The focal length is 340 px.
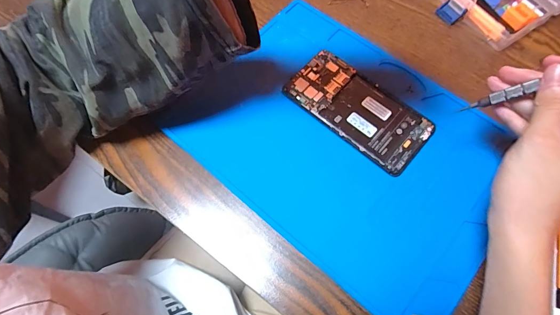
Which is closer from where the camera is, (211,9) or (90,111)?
(211,9)

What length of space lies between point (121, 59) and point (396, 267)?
288mm

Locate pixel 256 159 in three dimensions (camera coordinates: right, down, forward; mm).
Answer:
(-23, 2, 336)

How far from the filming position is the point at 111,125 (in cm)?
31.7

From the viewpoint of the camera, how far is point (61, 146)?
1.036 feet

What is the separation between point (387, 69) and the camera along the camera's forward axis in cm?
36.8

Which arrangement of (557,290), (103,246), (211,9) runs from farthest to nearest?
(103,246), (557,290), (211,9)

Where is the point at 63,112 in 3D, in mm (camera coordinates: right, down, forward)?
(-190, -40, 300)

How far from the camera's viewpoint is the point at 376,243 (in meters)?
0.305

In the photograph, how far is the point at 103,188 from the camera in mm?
1102

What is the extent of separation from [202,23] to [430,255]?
0.878 ft

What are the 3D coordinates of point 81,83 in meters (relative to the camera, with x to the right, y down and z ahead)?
(-0.160, -0.060, 0.277)

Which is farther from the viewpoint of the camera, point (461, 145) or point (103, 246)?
point (103, 246)

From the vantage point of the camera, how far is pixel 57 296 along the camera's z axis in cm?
28.8

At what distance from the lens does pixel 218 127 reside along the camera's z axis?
34.5cm

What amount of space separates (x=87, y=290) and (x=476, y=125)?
0.418 m

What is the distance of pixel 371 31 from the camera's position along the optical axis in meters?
0.393

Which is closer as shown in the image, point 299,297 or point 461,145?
point 299,297

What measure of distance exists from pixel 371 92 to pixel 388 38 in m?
0.083

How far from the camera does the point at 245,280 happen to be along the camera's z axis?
292 mm

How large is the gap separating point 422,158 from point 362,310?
15.3 centimetres

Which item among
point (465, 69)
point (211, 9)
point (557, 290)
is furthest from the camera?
point (465, 69)

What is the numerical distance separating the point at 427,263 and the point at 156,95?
27.8cm
